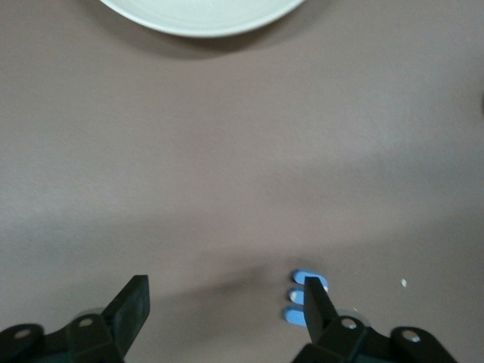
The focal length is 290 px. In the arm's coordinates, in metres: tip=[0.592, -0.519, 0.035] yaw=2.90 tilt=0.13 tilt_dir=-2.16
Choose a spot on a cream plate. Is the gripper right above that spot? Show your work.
Cream plate: at (185, 18)
Spot straight below the gripper: (227, 276)
Offset right in the picture: about -0.025 m
Offset up in the picture: about 0.171 m
Picture right, in the arm's axes = (cos(yaw), sin(yaw)) = (cos(2.90), sin(2.90)) = (-0.971, 0.239)
Picture up, in the arm's axes = (-sin(yaw), cos(yaw)) = (-0.239, -0.971)
Move = offset right * picture right + offset up * picture up = -0.025 * (-0.971, 0.239) + 0.171 * (-0.239, -0.971) = (-0.017, -0.172) m
Goal = tip + move = (0.592, -0.519) + (-0.017, -0.172) = (0.575, -0.691) m
Distance to move = sqrt((-0.017)^2 + (-0.172)^2) = 0.173 m
Lined up (within 0.02 m)? 0.173 >= 0.02, so no
